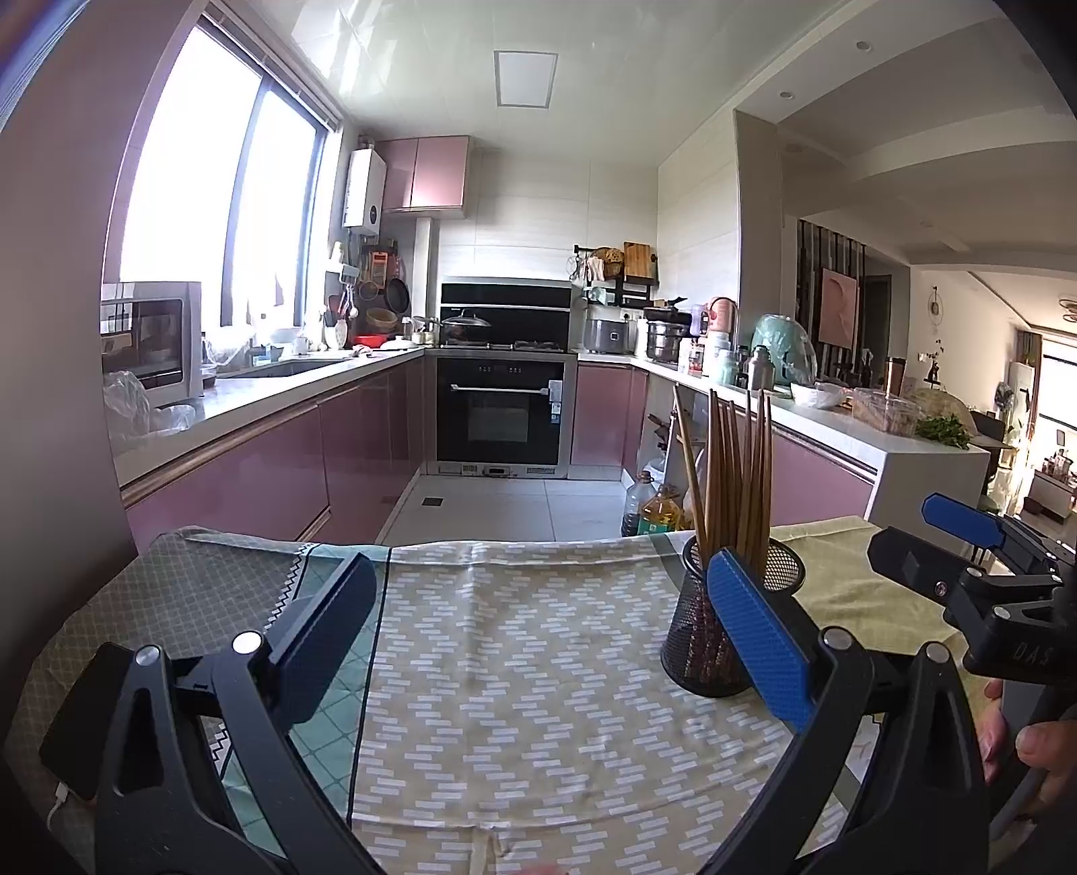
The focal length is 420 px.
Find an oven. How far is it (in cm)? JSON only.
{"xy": [503, 411], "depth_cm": 247.1}
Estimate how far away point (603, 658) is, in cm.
27.8
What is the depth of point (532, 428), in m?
2.510
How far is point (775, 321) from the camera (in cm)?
155.2
